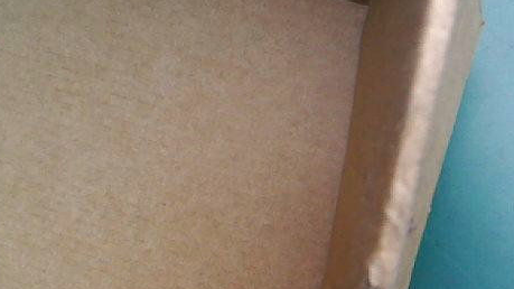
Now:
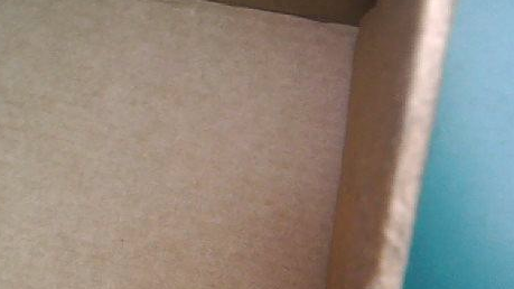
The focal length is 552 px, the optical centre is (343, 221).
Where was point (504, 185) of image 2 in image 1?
out of view
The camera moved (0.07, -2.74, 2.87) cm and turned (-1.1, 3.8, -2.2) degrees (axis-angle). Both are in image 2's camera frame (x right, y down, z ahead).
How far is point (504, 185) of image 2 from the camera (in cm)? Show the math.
Match in image 1: out of view, so can't triangulate
Depth by eye ≈ 18.2 cm
